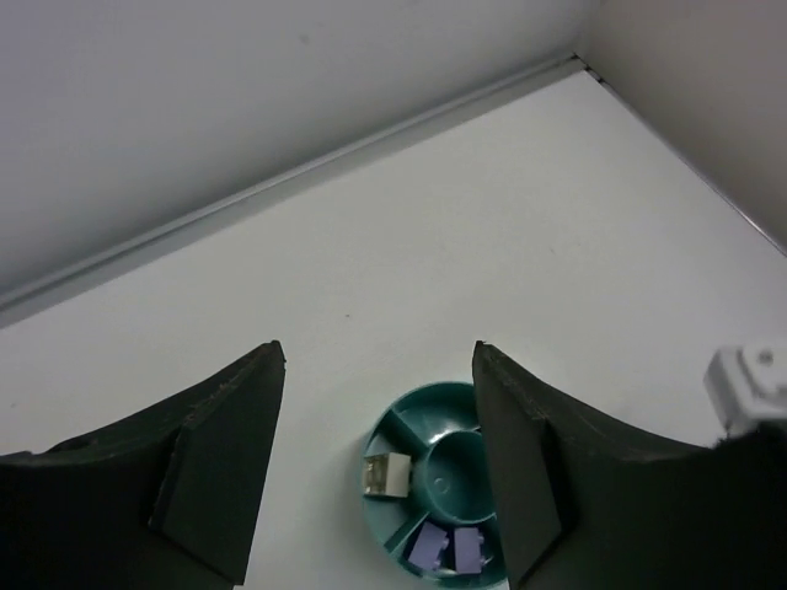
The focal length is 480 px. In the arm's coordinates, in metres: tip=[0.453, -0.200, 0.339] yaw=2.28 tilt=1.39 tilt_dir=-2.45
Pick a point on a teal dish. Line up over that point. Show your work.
Teal dish: at (431, 424)
Where the gripper would land: (352, 496)
Offset right in the picture ~ 0.061 m
Offset up in the picture ~ 0.046 m
Picture right, in the arm's axes = (cos(yaw), sin(yaw)) = (cos(2.28), sin(2.28)) = (-0.651, 0.759)
Picture up, in the arm's axes = (-sin(yaw), cos(yaw)) = (-0.759, -0.651)
Move = offset right * picture right + offset up * picture up = 0.061 * (-0.651, 0.759) + 0.046 * (-0.759, -0.651) = (-0.075, 0.016) m
Goal = tip + move = (0.453, -0.200) + (-0.075, 0.016) = (0.378, -0.184) m
Length of the move = sqrt((-0.075)**2 + 0.016**2) = 0.077 m
Lined up before moving (within 0.02 m)? 0.077 >= 0.02, so no
